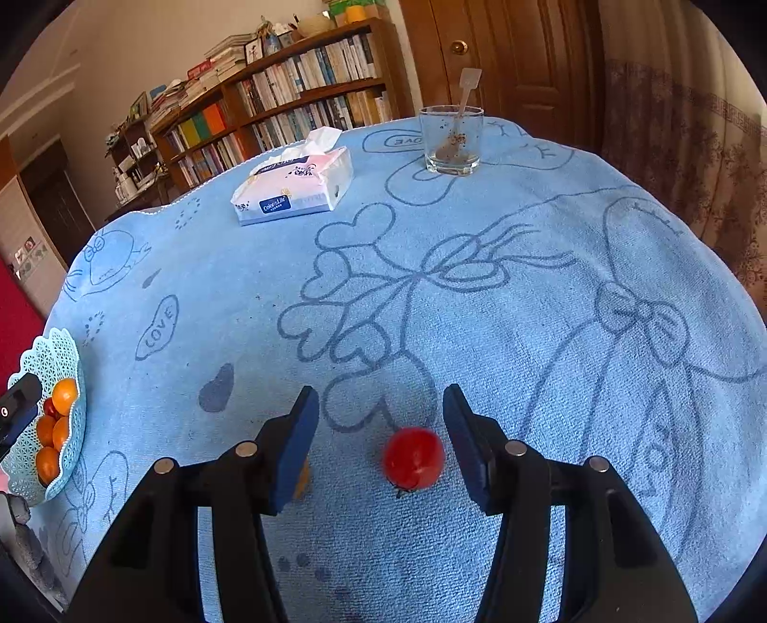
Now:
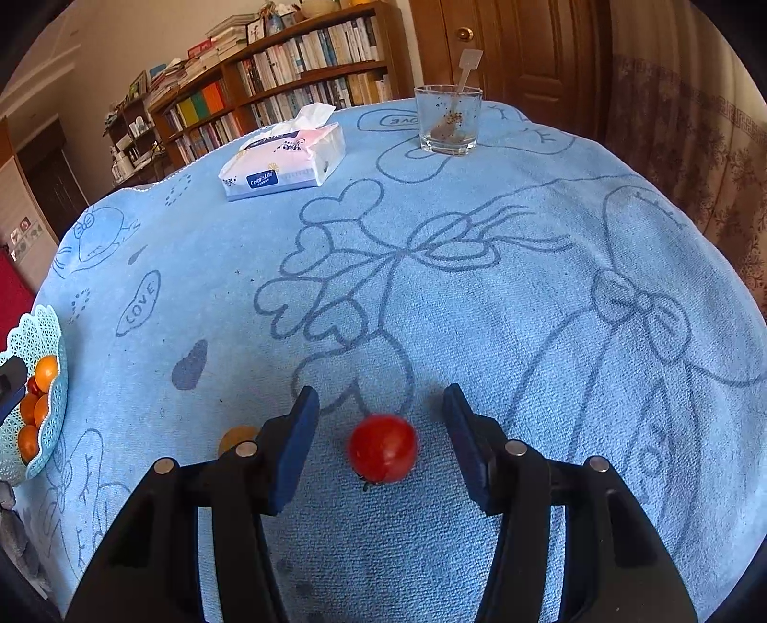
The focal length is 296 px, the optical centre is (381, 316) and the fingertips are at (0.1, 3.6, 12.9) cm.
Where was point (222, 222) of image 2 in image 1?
[237, 246]
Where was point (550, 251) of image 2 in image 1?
[555, 267]
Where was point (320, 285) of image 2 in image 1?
[342, 309]
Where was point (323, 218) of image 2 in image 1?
[338, 243]
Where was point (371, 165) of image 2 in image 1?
[380, 188]
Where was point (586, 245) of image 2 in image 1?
[589, 259]
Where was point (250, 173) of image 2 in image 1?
[262, 199]
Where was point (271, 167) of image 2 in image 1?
[283, 193]
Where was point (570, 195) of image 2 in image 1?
[571, 210]
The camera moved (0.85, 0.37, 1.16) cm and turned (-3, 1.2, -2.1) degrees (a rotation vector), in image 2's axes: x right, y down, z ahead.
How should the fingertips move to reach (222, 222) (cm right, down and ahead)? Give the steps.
Same point in image 1: (237, 246)
Lens distortion: too large to triangulate
Depth ≈ 26.4 cm
Right of the camera ≈ -16.4 cm
Down from the camera ≈ -9.8 cm
Offset = (right, down, depth) - fingertips = (-16.4, -9.8, 26.4) - (0.1, 3.6, 12.9) = (-16.5, -13.4, 13.5) cm
Is that point where the fingertips would close? no
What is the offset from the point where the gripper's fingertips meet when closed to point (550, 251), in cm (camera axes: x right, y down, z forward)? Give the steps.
Same point in image 1: (555, 267)
Lens distortion: too large to triangulate
Depth ≈ 16.7 cm
Right of the camera ≈ 11.0 cm
Down from the camera ≈ -4.2 cm
Offset = (right, down, depth) - fingertips = (11.0, -4.2, 16.7) - (0.1, 3.6, 12.9) = (10.9, -7.8, 3.8) cm
Is that point where the fingertips would close? no
